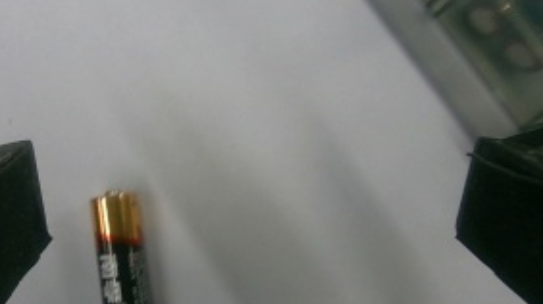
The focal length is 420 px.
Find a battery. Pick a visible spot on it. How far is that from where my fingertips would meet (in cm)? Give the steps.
Where the fingertips would meet: at (251, 185), depth ≈ 11.2 cm
Battery: at (126, 278), depth ≈ 11.9 cm
Forward = object depth - fingertip depth = 11.9 - 11.2 = 0.7 cm
Right of the fingertips ≈ -3.5 cm
Down from the fingertips ≈ 2.7 cm
Total distance = sqrt(forward^2 + right^2 + down^2) = sqrt(0.7^2 + (-3.5)^2 + 2.7^2) = 4.5 cm
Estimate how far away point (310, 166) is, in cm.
13.3
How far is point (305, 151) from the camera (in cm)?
13.3
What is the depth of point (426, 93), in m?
0.134
